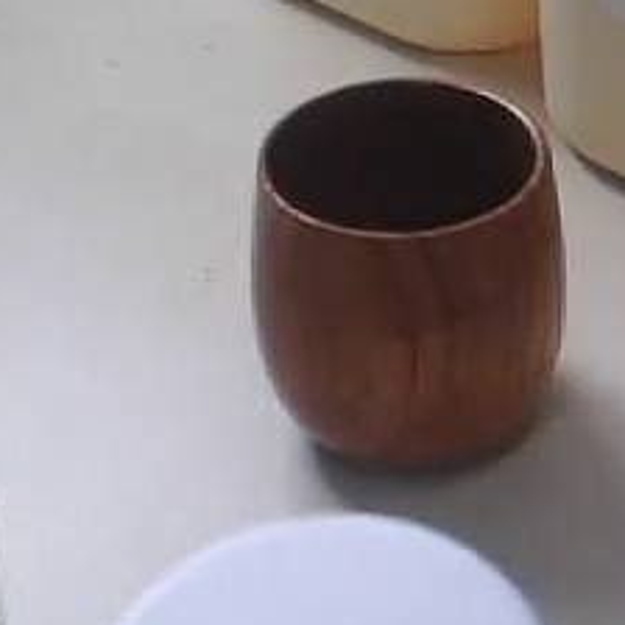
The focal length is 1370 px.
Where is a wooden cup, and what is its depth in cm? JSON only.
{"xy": [397, 378], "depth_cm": 30.1}
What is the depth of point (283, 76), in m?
0.499
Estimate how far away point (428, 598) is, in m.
0.115
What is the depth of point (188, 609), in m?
0.115
